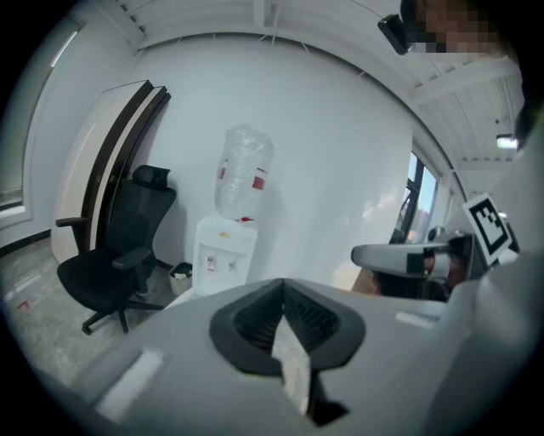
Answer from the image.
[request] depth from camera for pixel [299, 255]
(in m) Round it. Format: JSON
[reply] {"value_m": 1.10}
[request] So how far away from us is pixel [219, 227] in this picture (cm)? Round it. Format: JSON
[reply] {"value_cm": 55}
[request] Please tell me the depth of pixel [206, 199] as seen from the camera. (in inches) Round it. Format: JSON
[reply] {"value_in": 37}
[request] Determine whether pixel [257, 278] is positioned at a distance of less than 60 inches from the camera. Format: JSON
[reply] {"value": true}
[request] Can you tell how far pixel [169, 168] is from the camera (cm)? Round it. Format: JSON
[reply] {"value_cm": 85}
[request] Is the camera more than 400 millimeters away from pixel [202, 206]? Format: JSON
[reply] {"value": true}
